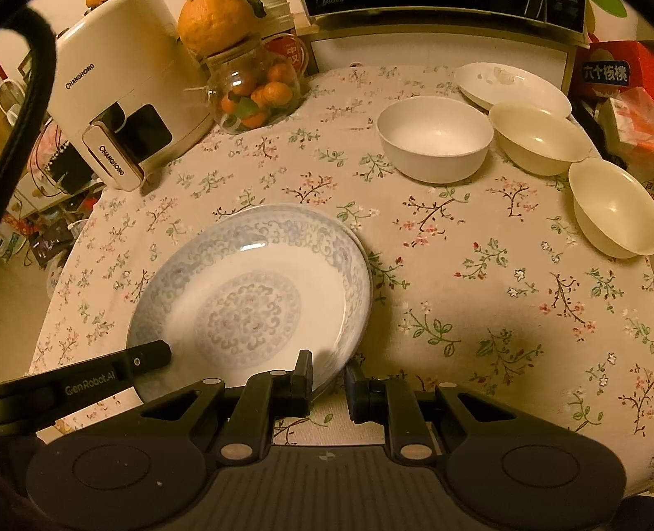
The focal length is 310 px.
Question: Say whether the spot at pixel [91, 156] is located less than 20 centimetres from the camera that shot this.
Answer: no

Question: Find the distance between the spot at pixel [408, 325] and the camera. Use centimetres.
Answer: 20.4 centimetres

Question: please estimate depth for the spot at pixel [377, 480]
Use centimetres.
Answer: 4.5 centimetres

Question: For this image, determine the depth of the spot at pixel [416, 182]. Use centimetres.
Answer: 27.4 centimetres

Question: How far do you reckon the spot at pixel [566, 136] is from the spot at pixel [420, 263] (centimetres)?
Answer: 24.0 centimetres

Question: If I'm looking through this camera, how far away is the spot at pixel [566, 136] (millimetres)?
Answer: 238 millimetres

